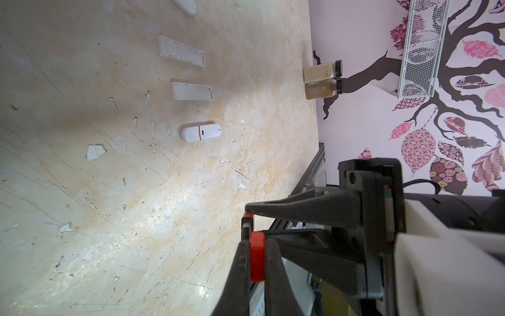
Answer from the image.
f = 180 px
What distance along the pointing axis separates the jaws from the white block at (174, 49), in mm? 155 mm.
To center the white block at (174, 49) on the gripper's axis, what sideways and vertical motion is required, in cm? 8.7 cm left; 9.4 cm up.
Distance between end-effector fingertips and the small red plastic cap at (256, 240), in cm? 1.0 cm.
